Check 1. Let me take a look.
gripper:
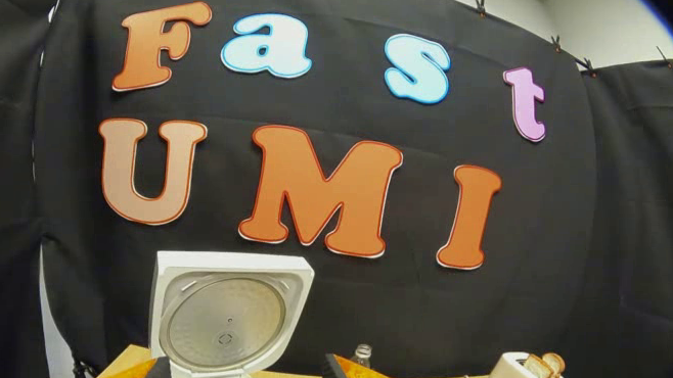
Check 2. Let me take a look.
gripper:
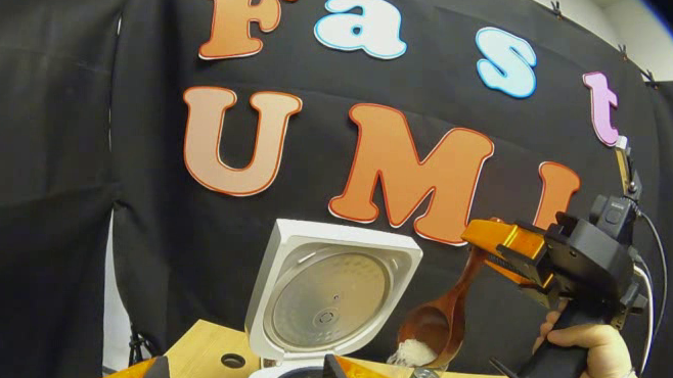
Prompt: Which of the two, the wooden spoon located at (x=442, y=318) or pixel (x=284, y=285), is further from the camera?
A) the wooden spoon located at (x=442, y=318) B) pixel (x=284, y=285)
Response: B

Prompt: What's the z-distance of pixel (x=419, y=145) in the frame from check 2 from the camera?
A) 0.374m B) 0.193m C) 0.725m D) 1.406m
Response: C

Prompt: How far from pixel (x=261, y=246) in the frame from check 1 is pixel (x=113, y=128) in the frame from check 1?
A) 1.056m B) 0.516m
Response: B

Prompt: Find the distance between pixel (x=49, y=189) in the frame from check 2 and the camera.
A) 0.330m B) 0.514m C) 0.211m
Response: B

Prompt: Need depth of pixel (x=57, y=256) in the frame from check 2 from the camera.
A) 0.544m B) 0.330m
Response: A

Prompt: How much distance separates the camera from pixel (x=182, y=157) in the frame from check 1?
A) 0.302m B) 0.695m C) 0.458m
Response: B

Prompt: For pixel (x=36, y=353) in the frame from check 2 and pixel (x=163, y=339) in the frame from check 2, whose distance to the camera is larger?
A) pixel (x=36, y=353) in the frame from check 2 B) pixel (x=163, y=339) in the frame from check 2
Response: B

